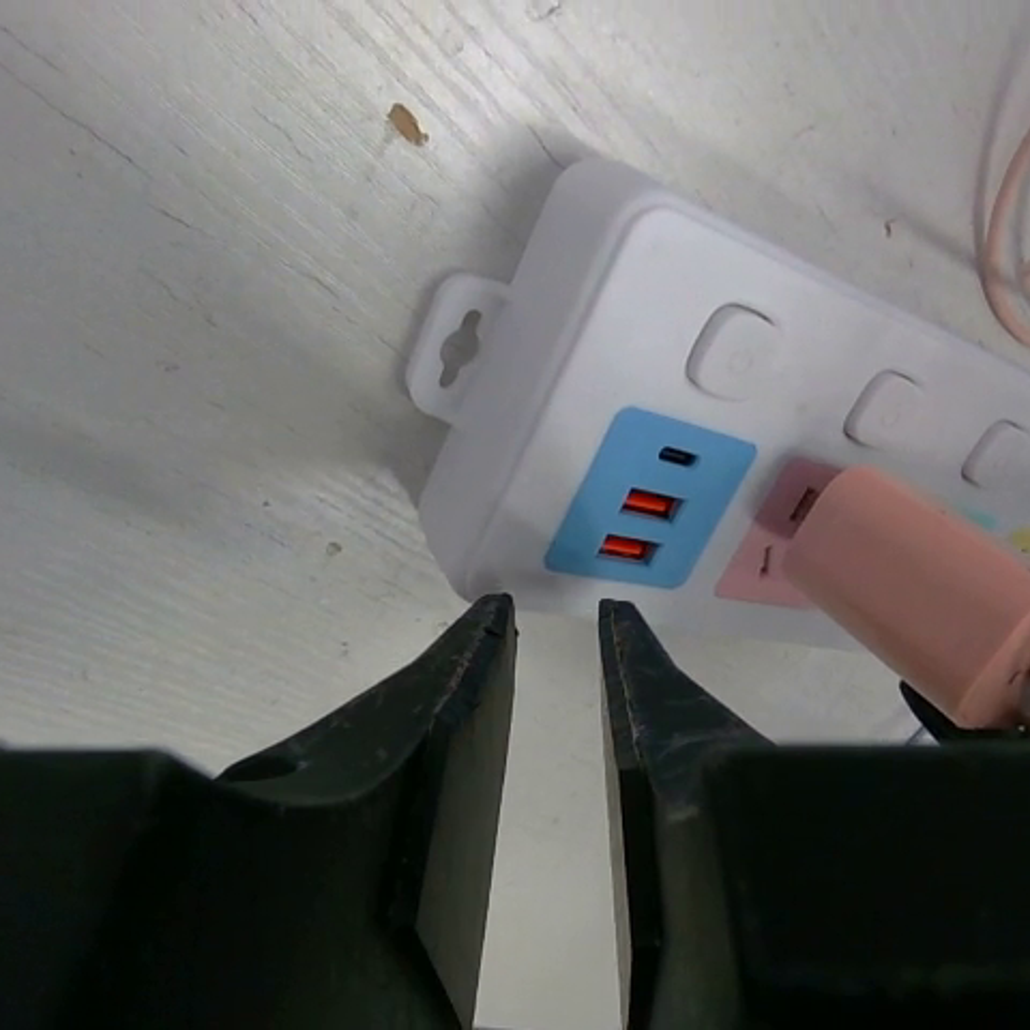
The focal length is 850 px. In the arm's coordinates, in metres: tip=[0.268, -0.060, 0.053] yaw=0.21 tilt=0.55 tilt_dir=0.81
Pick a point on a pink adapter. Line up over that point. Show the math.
Pink adapter: pixel (947, 606)
Spot straight below the gripper: (537, 593)
Gap right in the image ≈ 0.052 m
Gap up in the image ≈ 0.010 m
Image right, in the arm's axes = (cos(yaw), sin(yaw)) = (cos(0.21), sin(0.21)) = (0.978, 0.208)
Image up, in the arm's axes = (-sin(yaw), cos(yaw)) = (-0.208, 0.978)
Move = gap right × image right + gap up × image up = 0.052 × (0.978, 0.208) + 0.010 × (-0.208, 0.978) = (0.049, 0.021) m
New position = tip + move = (0.268, -0.060) + (0.049, 0.021) = (0.317, -0.039) m
Length of the move = √(0.049² + 0.021²) = 0.053 m
Already lined up (within 0.02 m)? 0.053 ≥ 0.02, so no
